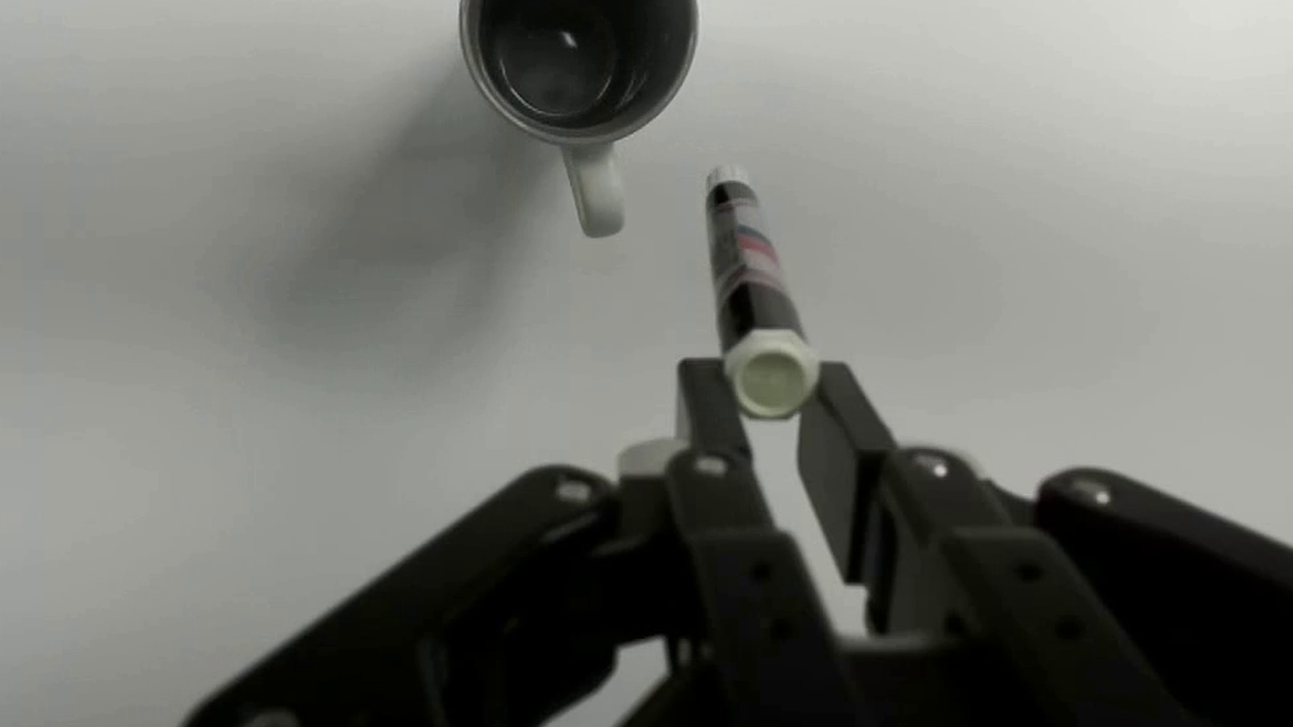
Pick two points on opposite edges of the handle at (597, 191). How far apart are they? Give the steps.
Real size: about 3.7 cm
Opposite edges: (586, 147), (608, 235)
Apparent size = sqrt((608 - 586)^2 + (235 - 147)^2) = 91 px
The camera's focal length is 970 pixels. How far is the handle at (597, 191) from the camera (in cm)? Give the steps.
Depth = focal length * real size / apparent size = 970 * 3.7 / 91 = 39.4 cm
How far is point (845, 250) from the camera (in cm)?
49.6
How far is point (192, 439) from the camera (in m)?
0.48
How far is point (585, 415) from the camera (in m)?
0.50
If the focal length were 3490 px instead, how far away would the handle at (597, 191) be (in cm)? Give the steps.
Depth = focal length * real size / apparent size = 3490 * 3.7 / 91 = 141.9 cm
